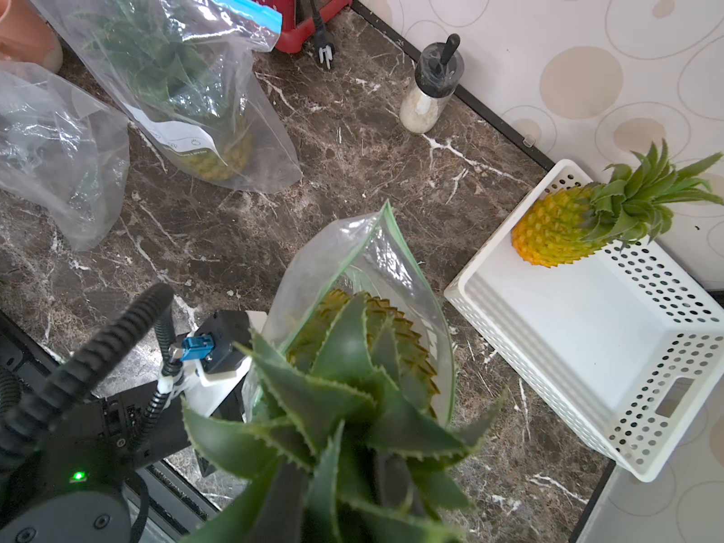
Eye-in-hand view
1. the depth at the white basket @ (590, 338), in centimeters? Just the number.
51.4
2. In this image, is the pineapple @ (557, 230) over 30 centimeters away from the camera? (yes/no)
yes
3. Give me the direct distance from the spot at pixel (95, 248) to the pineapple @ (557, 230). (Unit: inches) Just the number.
25.8
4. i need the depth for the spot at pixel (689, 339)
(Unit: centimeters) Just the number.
49.9
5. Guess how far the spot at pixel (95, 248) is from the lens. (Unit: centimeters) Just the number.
42.5
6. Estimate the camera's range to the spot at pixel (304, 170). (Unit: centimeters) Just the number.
48.8
